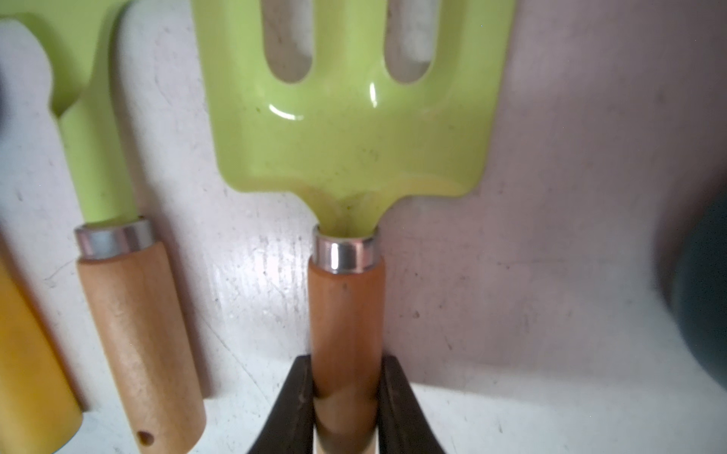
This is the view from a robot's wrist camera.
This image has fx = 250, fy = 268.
### Guess how far the lime-green fork seen at (346,133) is from the lens. Use metres.
0.069 metres.

### My fingers vs the lime-green fork seen at (346,133): how far apart, left to right? Use metres.
Left 0.002 metres.

